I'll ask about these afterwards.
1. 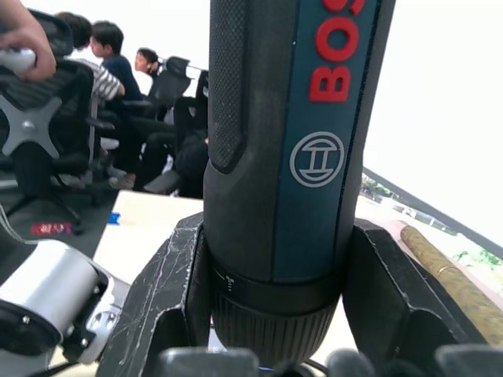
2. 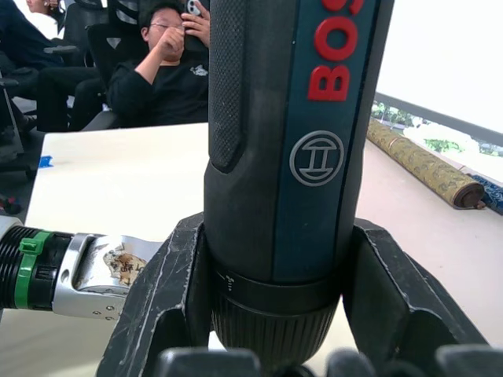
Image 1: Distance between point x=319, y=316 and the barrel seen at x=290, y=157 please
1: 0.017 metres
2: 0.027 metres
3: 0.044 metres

3

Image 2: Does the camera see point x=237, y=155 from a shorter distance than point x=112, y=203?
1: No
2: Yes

2

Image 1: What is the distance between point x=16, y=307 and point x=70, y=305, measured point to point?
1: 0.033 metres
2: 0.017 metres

1

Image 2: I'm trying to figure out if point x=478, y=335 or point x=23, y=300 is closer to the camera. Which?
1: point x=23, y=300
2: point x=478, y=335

2

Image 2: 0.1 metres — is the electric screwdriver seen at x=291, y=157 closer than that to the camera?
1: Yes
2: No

1

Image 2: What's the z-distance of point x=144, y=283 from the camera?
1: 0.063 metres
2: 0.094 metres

1

